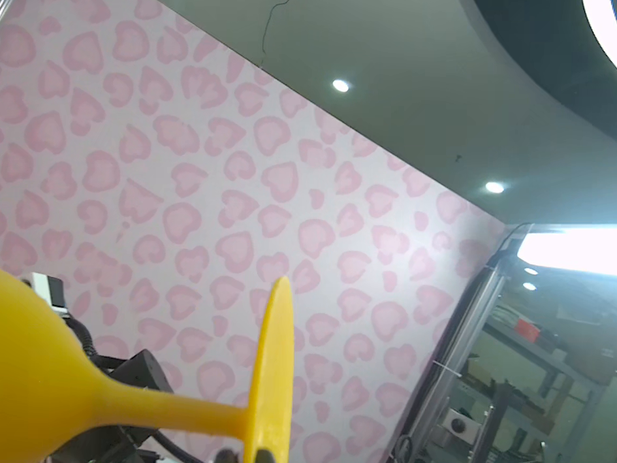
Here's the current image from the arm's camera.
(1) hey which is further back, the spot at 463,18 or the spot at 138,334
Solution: the spot at 463,18
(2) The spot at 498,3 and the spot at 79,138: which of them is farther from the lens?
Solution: the spot at 498,3
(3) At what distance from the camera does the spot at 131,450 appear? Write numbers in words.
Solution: four hundred eighteen millimetres
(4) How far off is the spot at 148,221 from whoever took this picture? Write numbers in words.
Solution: seven hundred seventy-six millimetres
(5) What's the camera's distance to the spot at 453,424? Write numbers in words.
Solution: eight hundred fifty-eight millimetres
